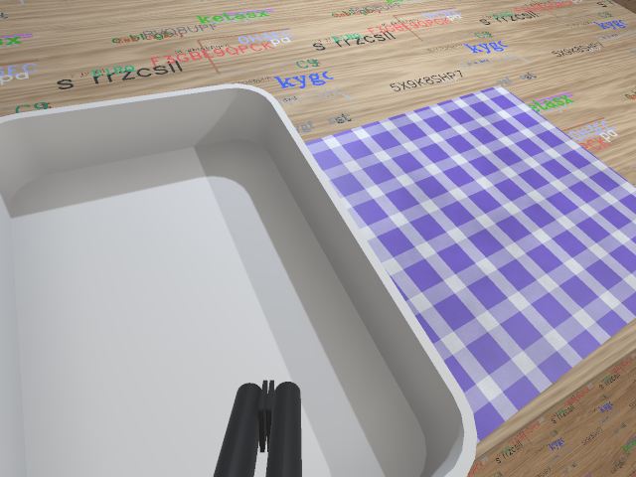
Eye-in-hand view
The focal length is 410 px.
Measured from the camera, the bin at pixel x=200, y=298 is 26.7 cm away.
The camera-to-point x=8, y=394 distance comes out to 20.5 cm.
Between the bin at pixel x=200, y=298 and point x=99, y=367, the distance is 6.7 cm.
